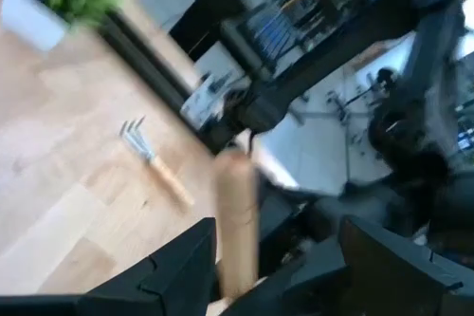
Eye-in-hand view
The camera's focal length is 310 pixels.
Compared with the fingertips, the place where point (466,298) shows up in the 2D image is lower.
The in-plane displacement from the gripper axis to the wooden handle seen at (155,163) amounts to 15 centimeters left and 9 centimeters down.
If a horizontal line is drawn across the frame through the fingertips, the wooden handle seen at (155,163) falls above it.
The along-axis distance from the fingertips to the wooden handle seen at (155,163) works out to 35 centimeters.
